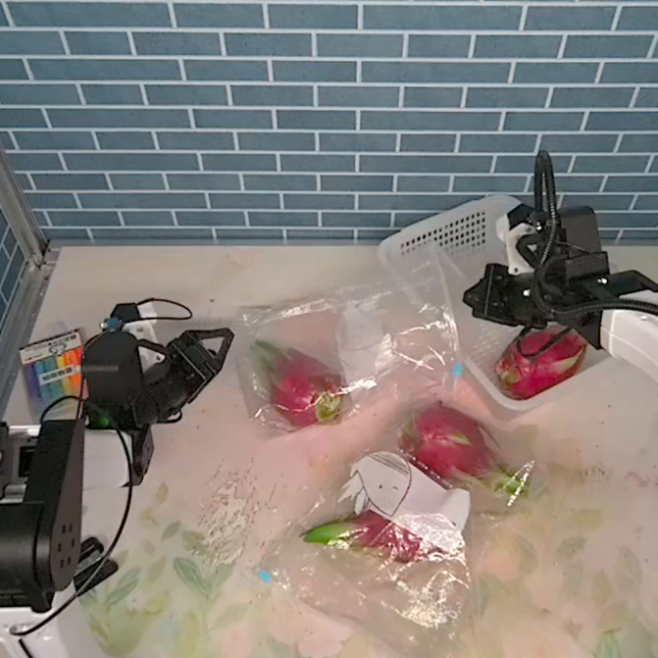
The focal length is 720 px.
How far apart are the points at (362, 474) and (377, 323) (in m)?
0.231
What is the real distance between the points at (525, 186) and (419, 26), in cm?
34.2
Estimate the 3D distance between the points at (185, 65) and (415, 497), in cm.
66.2
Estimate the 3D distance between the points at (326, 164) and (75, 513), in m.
0.731
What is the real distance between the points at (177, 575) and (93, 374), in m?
0.290
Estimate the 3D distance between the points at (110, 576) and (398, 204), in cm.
70.5
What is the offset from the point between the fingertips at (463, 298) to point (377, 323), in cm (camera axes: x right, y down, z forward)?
-11.2, 3.4, 7.3
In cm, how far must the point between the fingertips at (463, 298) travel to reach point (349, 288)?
16.3
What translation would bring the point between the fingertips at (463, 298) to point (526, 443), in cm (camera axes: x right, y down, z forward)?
9.4, 20.1, 4.7
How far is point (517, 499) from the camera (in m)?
0.878
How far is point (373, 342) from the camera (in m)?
1.014
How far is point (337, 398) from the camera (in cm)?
94.9
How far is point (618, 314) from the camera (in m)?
0.671
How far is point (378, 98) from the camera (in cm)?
104.5
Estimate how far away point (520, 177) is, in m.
1.158
